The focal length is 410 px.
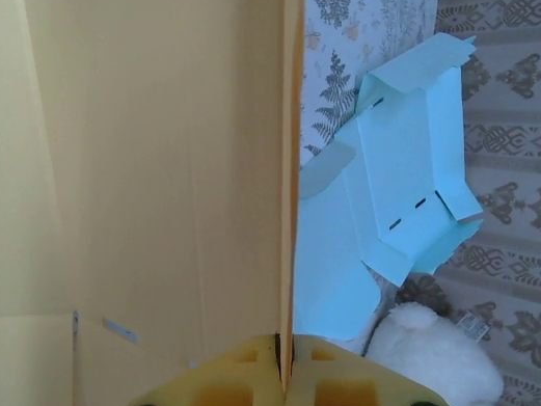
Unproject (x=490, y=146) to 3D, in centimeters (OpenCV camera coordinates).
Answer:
(25.7, -6.5, 46.4)

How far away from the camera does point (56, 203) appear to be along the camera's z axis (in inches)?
7.25

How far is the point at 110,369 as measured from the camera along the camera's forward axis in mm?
193

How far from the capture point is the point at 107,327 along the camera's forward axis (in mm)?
189

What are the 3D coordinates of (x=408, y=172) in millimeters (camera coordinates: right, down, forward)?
(150, -33, 437)

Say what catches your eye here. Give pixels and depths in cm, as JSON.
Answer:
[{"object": "thin orange panel", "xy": [151, 161], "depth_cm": 15.3}]

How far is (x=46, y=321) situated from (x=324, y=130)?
0.776 ft

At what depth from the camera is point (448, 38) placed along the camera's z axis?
1.154 feet

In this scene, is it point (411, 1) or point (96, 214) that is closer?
point (96, 214)

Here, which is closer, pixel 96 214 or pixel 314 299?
pixel 96 214

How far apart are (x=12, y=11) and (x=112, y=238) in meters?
0.097

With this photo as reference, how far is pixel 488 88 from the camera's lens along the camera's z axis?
0.463m

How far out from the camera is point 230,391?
0.070 metres

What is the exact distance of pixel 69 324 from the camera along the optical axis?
196 millimetres

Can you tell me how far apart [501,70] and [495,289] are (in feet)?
0.830

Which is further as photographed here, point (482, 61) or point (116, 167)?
point (482, 61)

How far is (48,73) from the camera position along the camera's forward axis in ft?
0.543

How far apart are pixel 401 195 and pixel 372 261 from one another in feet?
0.264
